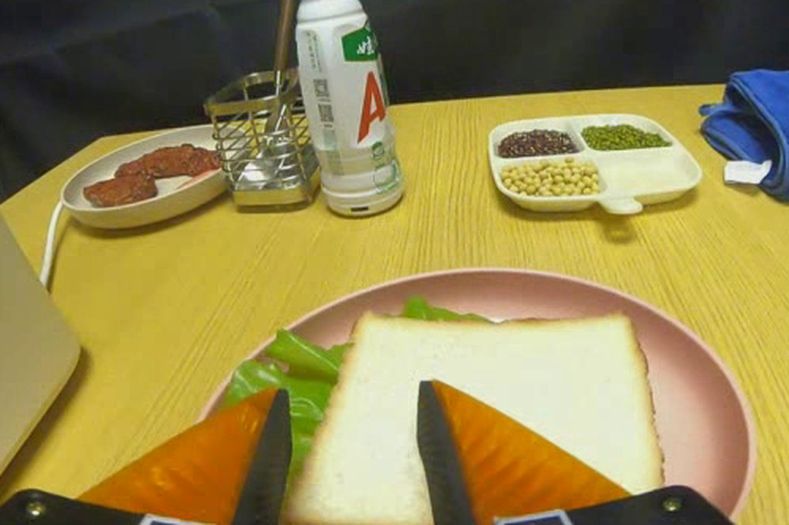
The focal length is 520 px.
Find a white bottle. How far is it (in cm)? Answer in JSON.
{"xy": [340, 70], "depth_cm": 34.6}
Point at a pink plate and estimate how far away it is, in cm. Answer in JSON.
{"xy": [699, 402], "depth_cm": 15.3}
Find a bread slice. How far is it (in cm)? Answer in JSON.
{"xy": [552, 367], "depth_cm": 15.0}
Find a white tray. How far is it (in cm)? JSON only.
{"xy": [642, 173], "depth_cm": 35.4}
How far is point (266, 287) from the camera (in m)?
0.33
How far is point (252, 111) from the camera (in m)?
0.40
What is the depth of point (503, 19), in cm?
66.8
